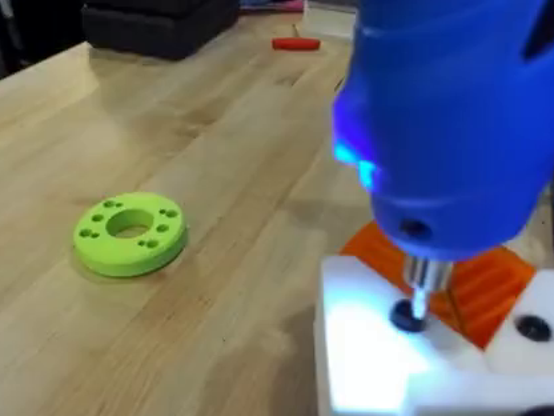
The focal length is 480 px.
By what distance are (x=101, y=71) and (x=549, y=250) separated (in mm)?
611

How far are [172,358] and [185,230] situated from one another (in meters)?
0.12

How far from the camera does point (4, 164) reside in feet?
1.68

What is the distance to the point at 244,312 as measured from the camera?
361mm

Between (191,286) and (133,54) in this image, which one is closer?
(191,286)

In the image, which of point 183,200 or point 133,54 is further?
point 133,54

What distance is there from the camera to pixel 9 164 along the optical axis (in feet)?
1.68

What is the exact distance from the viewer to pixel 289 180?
49.5cm

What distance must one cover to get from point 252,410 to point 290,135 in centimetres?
33.9

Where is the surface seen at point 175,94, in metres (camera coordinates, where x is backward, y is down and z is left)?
(-0.647, -0.151, 0.134)

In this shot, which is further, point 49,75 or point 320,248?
point 49,75

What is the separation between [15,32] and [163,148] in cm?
233.1

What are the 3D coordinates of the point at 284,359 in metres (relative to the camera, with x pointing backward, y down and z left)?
(-0.329, 0.102, -0.005)

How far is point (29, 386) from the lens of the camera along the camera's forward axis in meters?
0.31

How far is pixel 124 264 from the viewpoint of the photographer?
375 millimetres

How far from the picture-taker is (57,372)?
321mm

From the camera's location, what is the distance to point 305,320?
35.5 centimetres
